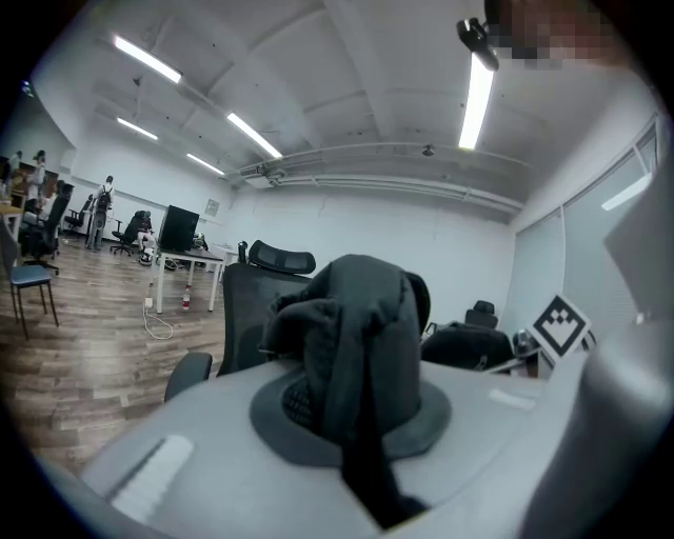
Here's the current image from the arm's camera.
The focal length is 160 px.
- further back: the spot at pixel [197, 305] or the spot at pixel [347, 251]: spot at pixel [347, 251]
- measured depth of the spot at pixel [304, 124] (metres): 2.52
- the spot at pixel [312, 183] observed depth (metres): 3.30
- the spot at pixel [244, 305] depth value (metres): 0.65
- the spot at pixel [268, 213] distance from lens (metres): 4.32
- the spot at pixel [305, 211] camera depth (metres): 3.79
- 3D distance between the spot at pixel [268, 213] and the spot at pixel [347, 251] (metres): 2.85
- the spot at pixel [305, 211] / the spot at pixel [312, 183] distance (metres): 0.72
